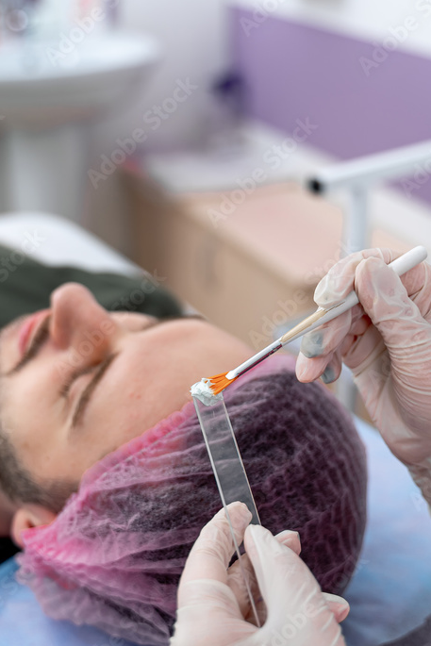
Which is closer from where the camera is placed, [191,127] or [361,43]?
[361,43]

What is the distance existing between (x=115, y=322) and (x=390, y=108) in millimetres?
1357

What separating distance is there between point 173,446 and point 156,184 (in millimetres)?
1842

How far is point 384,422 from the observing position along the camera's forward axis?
832mm

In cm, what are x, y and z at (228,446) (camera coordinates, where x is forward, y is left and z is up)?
(76, -1, -12)

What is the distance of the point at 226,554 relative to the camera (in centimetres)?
70

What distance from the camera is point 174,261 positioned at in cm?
254

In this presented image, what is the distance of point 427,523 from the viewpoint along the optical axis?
112cm

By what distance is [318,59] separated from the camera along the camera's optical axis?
2.36 meters

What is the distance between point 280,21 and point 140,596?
213cm

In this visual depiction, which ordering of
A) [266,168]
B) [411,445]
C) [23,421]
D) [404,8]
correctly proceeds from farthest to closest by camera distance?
[266,168]
[404,8]
[23,421]
[411,445]

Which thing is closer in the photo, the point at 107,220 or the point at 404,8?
the point at 404,8

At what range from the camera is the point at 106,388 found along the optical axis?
37.5 inches

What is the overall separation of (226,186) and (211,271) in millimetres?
332

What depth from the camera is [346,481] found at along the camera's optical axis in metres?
0.87

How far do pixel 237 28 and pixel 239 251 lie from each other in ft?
3.55

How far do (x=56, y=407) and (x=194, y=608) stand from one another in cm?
42

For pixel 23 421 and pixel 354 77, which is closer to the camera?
pixel 23 421

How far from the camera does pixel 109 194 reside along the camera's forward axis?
2.87 metres

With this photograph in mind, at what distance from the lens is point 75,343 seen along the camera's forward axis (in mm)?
1023

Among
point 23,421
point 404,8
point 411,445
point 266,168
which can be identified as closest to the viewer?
point 411,445

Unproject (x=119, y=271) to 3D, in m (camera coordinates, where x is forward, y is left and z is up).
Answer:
(1.74, 0.22, 0.12)

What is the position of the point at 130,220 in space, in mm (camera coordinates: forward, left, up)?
(2863, 317, 383)
